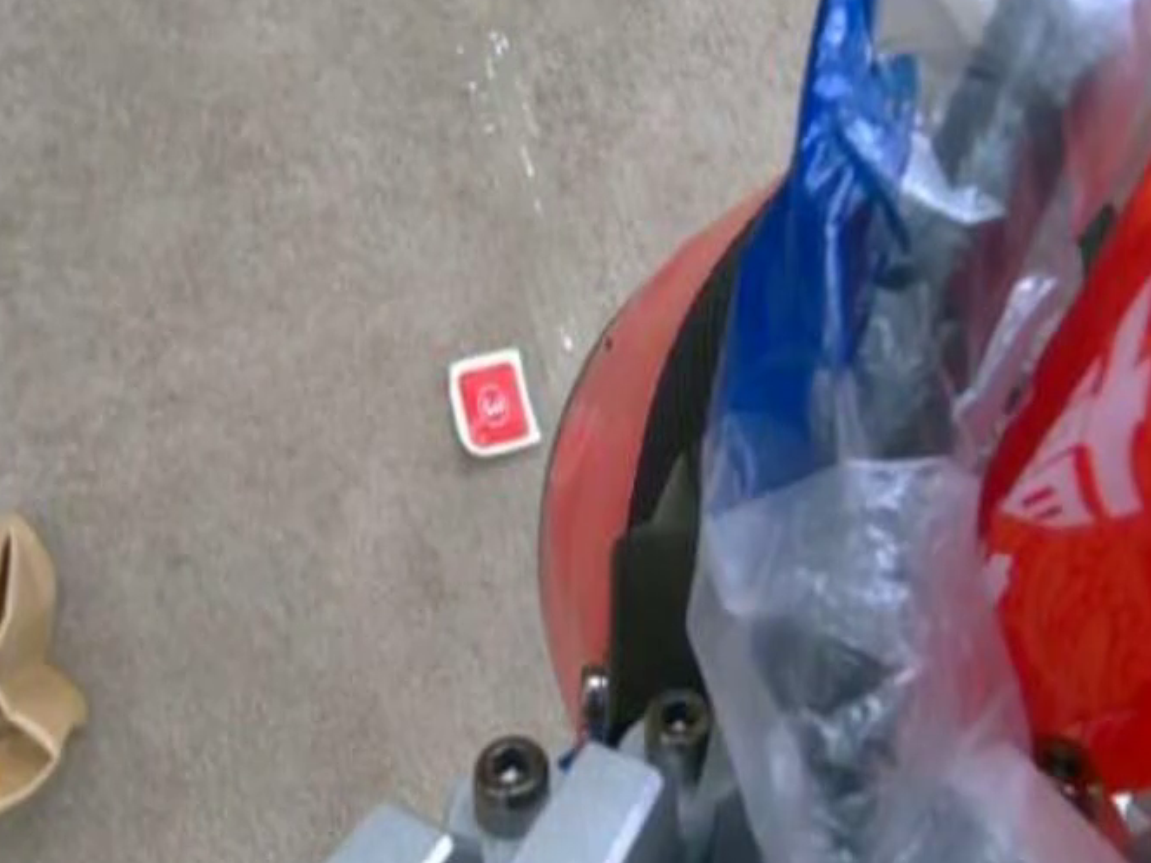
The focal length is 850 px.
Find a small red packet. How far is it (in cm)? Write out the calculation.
Position in the image: (492, 401)
Endpoints: (452, 415), (528, 395)
Size in pixels = sqrt((528 - 452)^2 + (415 - 395)^2) = 79 px
True size ≈ 4.8 cm
Distance = focal length * true size / size in pixels = 850 * 4.8 / 79 = 51.6 cm
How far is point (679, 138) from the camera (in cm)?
63.6
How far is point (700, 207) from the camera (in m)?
0.63
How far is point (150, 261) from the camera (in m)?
0.47
